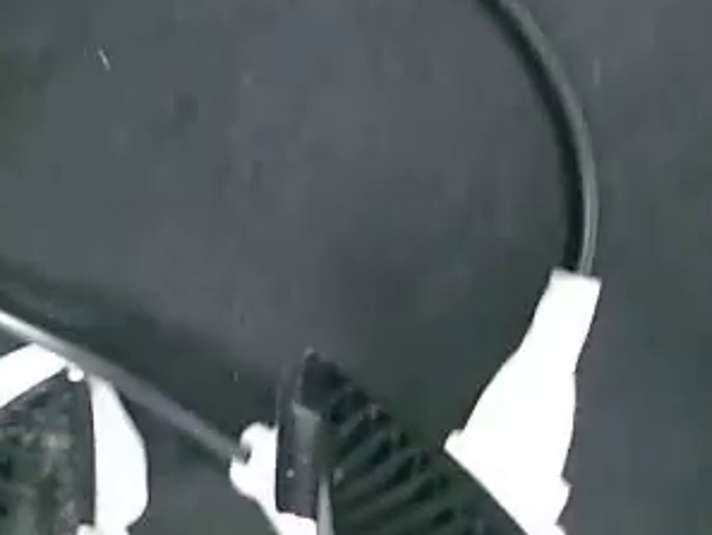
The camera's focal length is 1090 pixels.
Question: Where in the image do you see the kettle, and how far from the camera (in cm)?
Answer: No kettle in this image.

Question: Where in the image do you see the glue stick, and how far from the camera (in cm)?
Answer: No glue stick in view.

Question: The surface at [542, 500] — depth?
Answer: About 19.8 cm.

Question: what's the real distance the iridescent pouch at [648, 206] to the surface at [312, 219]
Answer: No iridescent pouch in view.

